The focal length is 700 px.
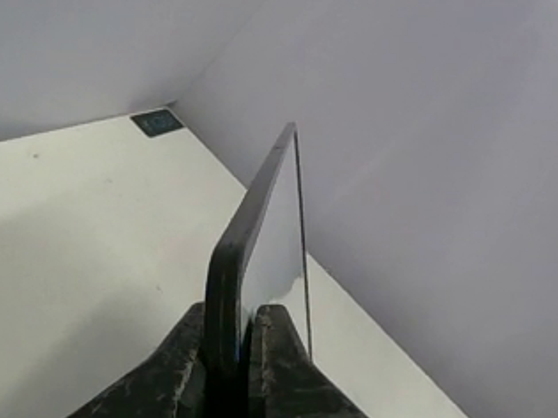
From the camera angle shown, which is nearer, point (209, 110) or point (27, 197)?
point (27, 197)

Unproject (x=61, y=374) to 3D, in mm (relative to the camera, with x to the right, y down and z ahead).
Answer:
(-142, 108, 445)

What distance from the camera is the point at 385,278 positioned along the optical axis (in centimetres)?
93.6

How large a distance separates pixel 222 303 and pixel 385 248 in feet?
2.703

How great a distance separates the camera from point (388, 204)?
0.914 meters

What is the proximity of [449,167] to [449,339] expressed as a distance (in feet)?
0.766

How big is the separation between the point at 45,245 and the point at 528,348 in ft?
2.156

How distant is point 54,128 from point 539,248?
1.963 ft

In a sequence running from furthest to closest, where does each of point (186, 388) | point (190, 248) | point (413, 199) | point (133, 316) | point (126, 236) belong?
point (413, 199)
point (190, 248)
point (126, 236)
point (133, 316)
point (186, 388)

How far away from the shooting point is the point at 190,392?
0.306ft

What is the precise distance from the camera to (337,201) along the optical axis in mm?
929

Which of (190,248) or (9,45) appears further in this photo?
(190,248)

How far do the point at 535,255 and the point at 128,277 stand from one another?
54.5cm

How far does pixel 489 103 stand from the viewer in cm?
85.4

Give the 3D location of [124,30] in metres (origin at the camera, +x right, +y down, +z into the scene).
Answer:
(-0.138, -0.159, 0.626)

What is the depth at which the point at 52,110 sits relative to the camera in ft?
2.091

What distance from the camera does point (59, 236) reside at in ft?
1.793

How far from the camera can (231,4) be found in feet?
2.629

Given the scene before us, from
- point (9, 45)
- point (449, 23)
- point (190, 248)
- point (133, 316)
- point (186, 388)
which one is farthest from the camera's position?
point (449, 23)

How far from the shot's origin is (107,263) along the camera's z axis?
1.869ft

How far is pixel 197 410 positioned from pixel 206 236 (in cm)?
64.5

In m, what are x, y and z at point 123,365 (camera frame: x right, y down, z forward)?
(-0.113, 0.114, 0.496)
